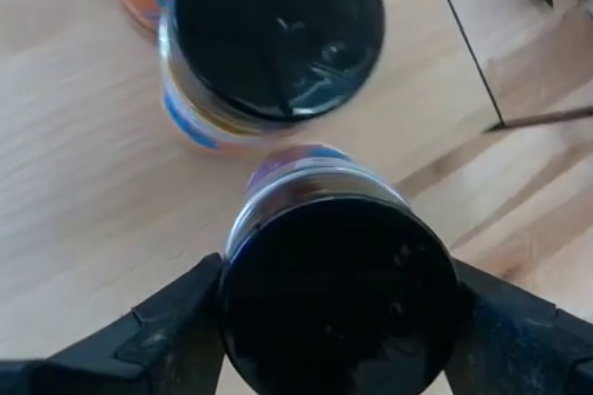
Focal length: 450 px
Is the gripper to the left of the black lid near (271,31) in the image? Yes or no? No
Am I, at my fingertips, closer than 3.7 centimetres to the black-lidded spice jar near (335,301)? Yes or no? Yes
